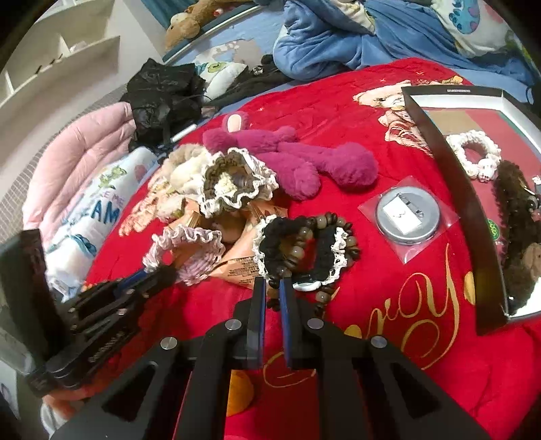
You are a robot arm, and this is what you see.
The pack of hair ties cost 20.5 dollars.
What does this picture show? It shows a black robotic gripper in front of hair ties, beads and a soft toy on a red patterned cloth.
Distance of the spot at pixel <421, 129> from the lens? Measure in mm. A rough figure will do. 177 mm.
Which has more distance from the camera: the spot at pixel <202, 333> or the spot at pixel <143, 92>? The spot at pixel <143, 92>.
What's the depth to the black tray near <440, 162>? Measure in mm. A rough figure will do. 139 mm.
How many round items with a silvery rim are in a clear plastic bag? There is one.
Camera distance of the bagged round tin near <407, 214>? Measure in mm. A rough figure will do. 134 mm.
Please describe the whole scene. A red cloth with gold patterns is covered with frilly hair ties, brown beads, a purple-pink soft toy and a round item in a clear bag. A dark-edged tray or box holding more hair ties is on the right, and a black gripper reaches in from the front. Bedding, clothes and white shelves can be seen behind.
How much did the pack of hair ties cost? 20.5 dollars
